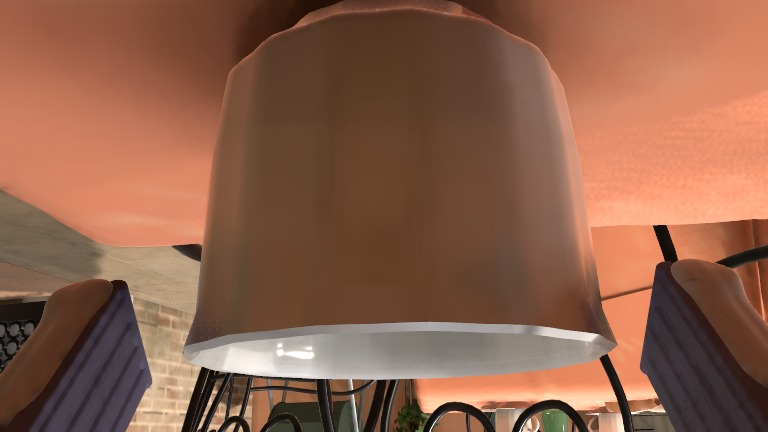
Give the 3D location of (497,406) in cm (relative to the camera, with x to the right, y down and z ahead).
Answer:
(25.0, 41.9, 154.8)

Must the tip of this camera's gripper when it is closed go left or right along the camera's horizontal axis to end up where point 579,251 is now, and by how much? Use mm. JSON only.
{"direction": "right", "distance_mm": 33}

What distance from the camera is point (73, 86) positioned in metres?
0.171

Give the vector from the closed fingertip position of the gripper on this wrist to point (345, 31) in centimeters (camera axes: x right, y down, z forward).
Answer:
(-0.8, -5.2, -1.2)

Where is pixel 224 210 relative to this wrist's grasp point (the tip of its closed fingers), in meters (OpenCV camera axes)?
(-0.030, -0.021, -0.009)

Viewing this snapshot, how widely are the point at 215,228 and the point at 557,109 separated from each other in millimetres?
67

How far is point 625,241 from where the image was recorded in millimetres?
1521

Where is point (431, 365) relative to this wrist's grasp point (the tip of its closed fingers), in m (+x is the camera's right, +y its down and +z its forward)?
(0.011, 0.018, 0.043)

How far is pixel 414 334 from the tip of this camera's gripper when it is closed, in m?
0.046

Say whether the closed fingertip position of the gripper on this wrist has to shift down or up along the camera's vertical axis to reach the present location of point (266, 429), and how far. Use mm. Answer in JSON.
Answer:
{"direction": "down", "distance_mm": 281}

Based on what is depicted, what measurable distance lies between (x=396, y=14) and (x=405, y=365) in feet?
0.301

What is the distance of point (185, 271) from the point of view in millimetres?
3524

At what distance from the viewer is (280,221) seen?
115 millimetres

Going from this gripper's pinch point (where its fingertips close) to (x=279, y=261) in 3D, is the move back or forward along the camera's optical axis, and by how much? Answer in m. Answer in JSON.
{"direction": "back", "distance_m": 0.022}

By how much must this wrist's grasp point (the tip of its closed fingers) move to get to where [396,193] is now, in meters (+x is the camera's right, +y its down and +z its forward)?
(0.001, -0.024, -0.024)

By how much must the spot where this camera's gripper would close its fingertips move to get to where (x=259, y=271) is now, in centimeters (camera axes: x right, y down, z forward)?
(-2.1, -1.1, -2.1)

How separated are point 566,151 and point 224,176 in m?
0.063

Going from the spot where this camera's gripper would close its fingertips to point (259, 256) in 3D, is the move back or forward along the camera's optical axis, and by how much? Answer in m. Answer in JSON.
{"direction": "back", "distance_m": 0.020}

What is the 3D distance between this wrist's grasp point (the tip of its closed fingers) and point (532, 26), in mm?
69

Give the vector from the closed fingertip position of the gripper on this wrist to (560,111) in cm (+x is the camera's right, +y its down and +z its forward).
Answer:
(3.3, -4.0, 0.1)
